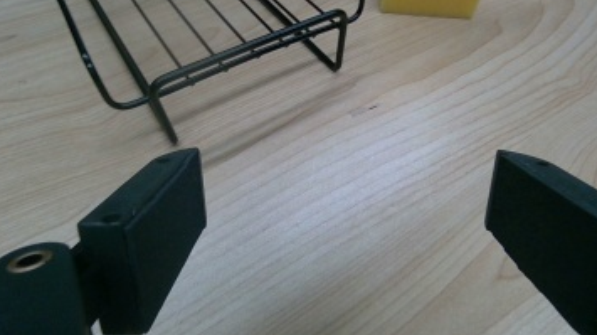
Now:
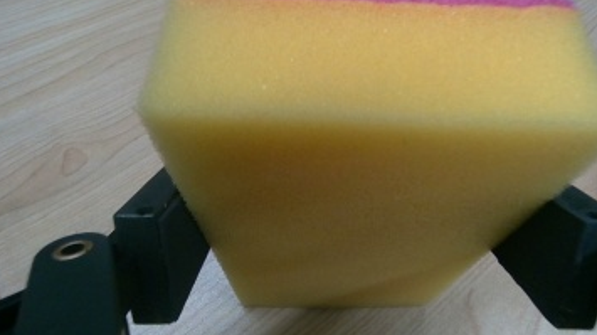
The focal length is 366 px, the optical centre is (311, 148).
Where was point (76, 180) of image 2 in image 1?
out of view
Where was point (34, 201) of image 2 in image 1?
out of view
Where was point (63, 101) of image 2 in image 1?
out of view
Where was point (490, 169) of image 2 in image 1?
out of view
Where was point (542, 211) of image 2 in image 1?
on the gripper
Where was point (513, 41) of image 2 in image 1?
out of view
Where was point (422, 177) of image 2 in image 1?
out of view
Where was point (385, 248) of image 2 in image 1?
out of view
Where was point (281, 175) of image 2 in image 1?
out of view
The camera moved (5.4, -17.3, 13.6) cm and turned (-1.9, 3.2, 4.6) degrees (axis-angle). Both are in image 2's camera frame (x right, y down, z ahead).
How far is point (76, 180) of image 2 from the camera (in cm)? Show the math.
In image 1: out of view, so can't triangulate
Estimated depth ~ 16.1 cm
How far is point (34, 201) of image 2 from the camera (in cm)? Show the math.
In image 1: out of view, so can't triangulate
Estimated depth ~ 15.5 cm
